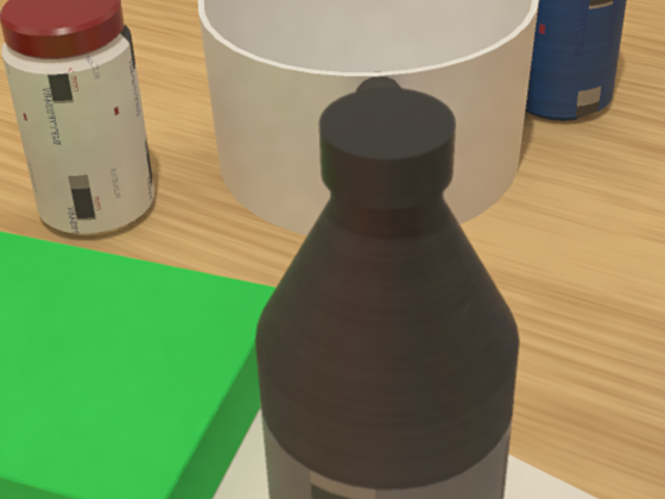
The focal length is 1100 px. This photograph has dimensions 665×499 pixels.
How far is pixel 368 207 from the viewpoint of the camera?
0.239 m

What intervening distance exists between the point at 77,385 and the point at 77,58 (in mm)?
159

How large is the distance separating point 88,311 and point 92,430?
6.7cm

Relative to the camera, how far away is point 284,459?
280 millimetres

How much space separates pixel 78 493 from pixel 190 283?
115 mm

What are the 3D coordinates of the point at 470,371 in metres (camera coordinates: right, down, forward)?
(0.032, 0.028, 0.258)

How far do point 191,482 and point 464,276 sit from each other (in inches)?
7.06

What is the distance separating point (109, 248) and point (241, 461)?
0.519ft

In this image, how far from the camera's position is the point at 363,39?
0.656 meters

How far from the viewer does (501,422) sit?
274 mm

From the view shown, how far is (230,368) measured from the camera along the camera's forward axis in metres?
0.424

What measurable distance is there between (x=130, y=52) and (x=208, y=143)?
11.5 cm

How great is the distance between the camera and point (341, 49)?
65.8 centimetres

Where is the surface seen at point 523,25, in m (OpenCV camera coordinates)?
(0.089, -0.105, 0.518)

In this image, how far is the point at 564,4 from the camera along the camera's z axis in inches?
22.82

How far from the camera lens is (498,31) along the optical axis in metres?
0.604

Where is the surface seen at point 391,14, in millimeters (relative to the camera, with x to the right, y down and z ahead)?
(35, -138, 645)

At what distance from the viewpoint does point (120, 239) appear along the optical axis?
0.553 meters
